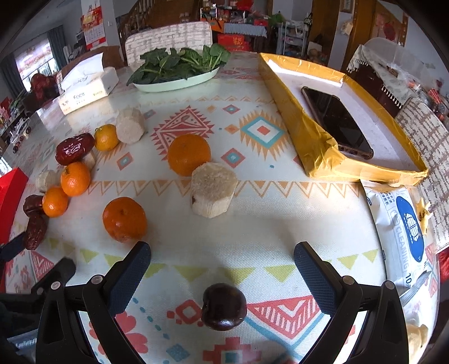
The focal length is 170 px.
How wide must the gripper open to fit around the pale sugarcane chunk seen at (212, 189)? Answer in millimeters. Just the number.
29
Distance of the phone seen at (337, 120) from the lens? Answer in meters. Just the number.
0.182
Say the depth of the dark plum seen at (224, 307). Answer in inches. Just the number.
3.0
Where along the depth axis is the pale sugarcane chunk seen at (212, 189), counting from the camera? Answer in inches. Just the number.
4.5
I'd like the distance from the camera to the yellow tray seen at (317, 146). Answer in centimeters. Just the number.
12.3
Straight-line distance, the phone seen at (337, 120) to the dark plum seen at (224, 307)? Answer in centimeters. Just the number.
24.7
